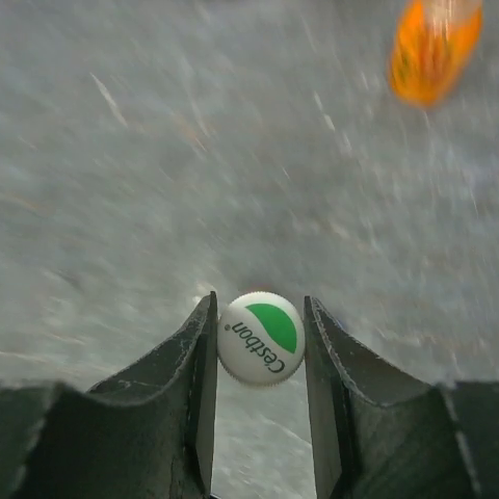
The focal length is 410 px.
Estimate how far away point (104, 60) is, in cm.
43.9
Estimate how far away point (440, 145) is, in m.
0.38
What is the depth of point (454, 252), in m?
0.36
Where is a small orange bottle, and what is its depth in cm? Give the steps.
Pixel: (439, 31)
Edges: (395, 41), (469, 57)
Size in pixels = √((469 - 395)² + (57 - 41)²) = 76 px
Actual size ≈ 6.1 cm
Depth = focal length · actual size / size in pixels = 410 · 6.1 / 76 = 32.9 cm
